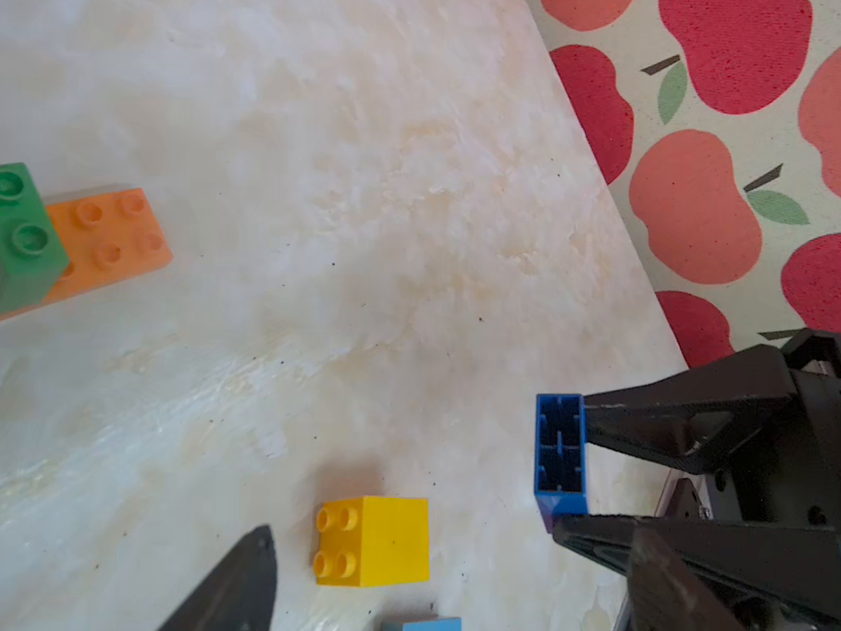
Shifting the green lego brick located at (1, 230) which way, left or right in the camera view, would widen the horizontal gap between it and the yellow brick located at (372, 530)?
left
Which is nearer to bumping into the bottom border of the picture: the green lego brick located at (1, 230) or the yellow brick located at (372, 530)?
the yellow brick
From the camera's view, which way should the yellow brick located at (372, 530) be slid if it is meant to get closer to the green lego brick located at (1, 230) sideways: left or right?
left
